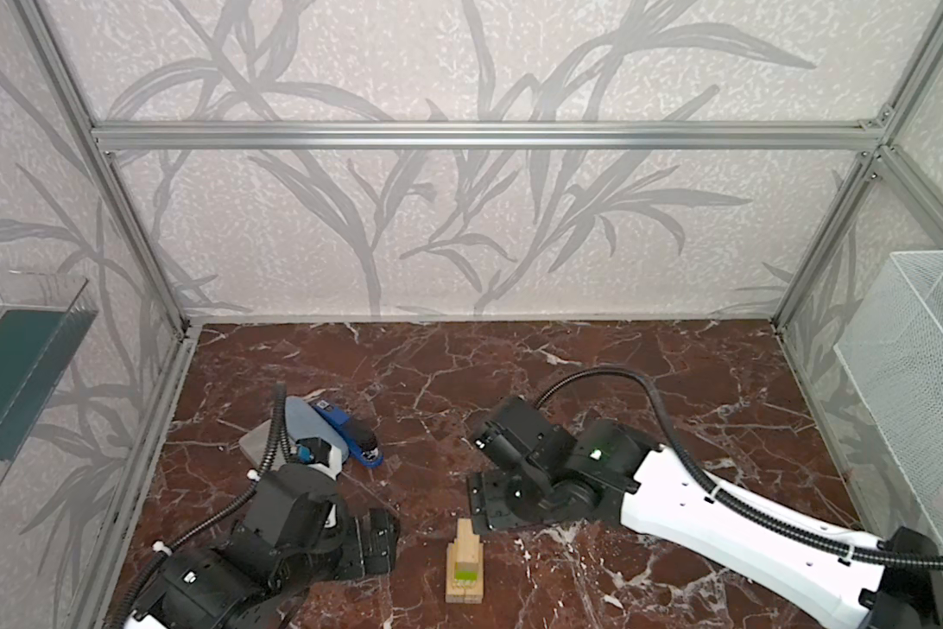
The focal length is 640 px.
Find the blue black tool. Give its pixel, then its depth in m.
(361, 442), 1.012 m
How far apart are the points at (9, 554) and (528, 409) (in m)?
0.715
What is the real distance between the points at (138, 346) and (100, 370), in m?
0.131
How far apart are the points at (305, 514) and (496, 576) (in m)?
0.447
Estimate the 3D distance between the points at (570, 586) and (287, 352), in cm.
65.9
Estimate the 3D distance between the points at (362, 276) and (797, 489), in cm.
83.2
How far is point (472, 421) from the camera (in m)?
1.094
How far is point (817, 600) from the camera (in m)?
0.457
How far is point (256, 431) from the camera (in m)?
1.043
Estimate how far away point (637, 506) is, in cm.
51.7
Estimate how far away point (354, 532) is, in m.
0.644
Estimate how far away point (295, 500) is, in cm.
52.8
